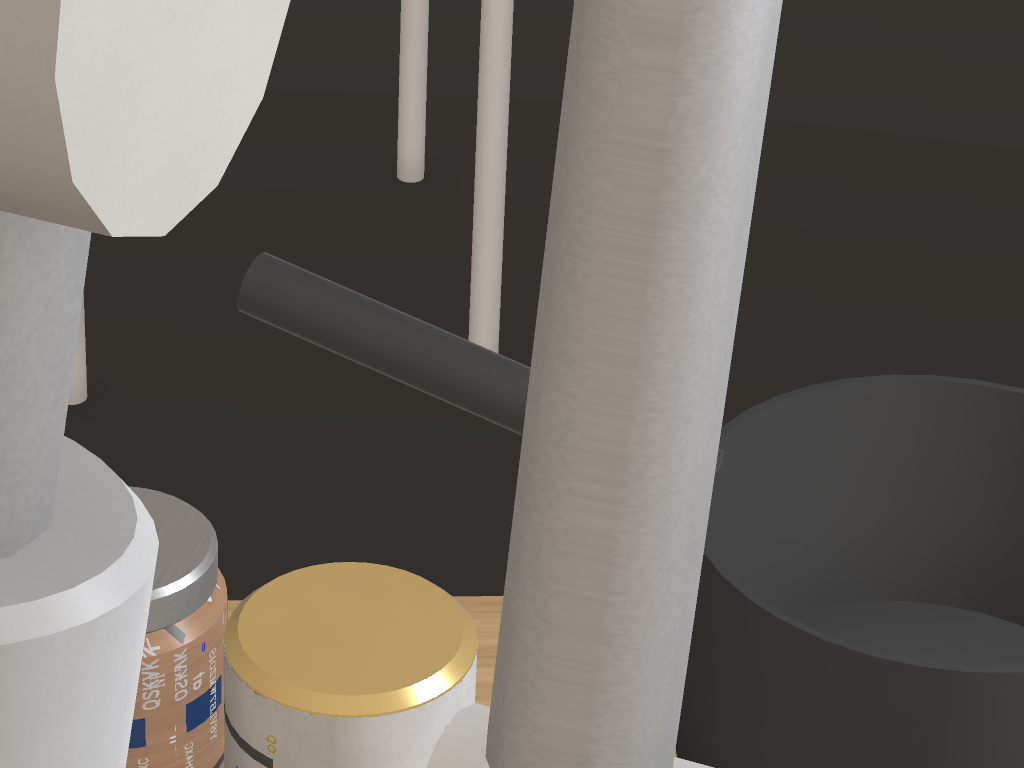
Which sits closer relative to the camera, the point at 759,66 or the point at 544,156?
the point at 759,66

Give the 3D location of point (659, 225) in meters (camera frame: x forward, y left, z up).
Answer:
(0.701, -0.032, 0.035)

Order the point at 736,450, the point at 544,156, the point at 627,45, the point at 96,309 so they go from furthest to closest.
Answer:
the point at 544,156, the point at 96,309, the point at 736,450, the point at 627,45

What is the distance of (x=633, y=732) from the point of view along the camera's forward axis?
29.51 inches

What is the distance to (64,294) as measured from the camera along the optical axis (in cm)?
36.0

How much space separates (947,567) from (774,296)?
1976 millimetres

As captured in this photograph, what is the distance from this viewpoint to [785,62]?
3539mm

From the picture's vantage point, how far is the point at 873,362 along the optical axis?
2993mm

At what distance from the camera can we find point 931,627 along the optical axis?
3.675ft

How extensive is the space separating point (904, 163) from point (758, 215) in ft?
0.673

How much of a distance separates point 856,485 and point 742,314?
6.426 ft

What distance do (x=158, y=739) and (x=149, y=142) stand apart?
625 millimetres

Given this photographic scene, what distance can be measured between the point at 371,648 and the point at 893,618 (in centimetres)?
27.0

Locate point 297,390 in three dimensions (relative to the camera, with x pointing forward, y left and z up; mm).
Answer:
(2909, 196, -6)

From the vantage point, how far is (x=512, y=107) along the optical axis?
341.7cm

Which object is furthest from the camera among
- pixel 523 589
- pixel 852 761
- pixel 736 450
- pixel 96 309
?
pixel 96 309

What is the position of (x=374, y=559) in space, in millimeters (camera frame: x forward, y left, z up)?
(2684, 116, -148)

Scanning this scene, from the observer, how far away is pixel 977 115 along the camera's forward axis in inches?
135.64

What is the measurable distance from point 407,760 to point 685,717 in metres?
0.154

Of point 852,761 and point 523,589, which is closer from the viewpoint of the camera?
point 523,589

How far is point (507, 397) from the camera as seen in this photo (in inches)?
41.52

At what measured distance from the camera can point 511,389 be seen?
105.5 centimetres

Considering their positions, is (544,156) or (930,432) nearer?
(930,432)
